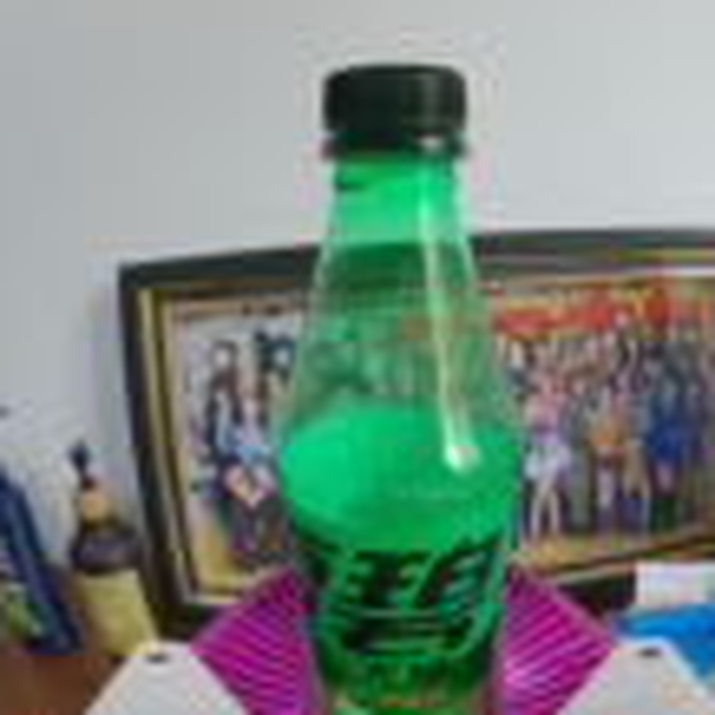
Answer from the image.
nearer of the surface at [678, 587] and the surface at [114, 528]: surface at [678, 587]
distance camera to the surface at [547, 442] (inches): 19.6
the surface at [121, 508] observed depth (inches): 23.7
